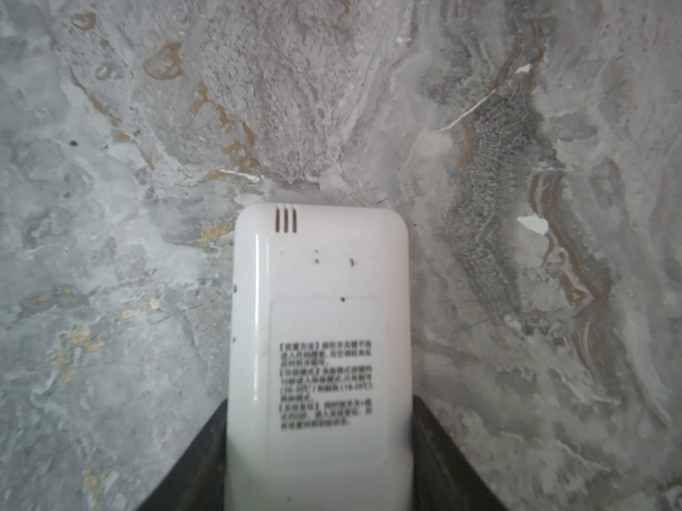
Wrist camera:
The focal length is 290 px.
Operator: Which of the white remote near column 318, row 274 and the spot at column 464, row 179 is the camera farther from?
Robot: spot at column 464, row 179
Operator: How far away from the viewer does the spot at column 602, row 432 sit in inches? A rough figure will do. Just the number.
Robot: 5
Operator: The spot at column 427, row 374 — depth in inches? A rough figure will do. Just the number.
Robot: 4
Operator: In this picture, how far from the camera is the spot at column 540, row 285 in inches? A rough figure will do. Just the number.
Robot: 5
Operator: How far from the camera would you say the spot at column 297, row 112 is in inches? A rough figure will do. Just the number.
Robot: 4
